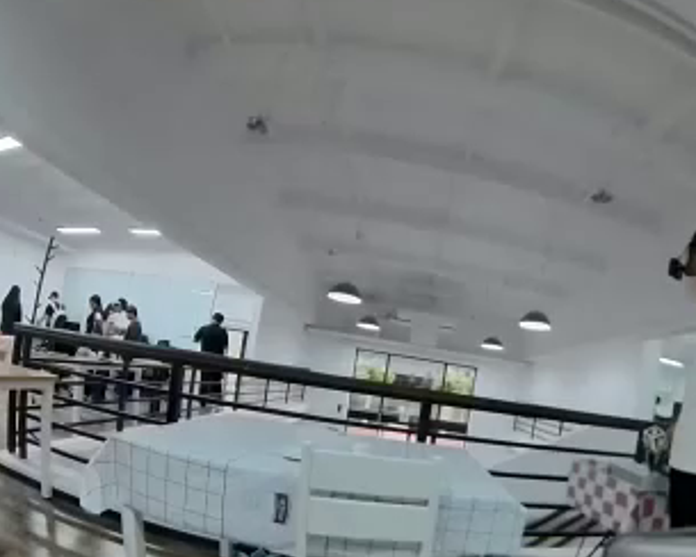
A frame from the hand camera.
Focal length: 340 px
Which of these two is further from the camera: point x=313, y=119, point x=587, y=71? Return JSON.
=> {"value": "point x=313, y=119"}
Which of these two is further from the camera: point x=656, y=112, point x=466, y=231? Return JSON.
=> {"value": "point x=466, y=231"}
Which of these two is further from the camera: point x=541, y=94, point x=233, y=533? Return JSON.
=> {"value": "point x=541, y=94"}
